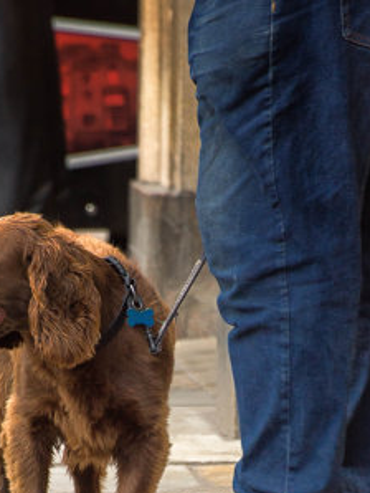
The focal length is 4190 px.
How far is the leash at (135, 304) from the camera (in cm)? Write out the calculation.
Endpoints: (103, 259), (205, 259)
Real span ≈ 24.5 cm
Apparent span = 205 - 103 = 102 px
Distance from the camera = focal length * real span / apparent span = 4190 * 24.5 / 102 = 1006.4 cm
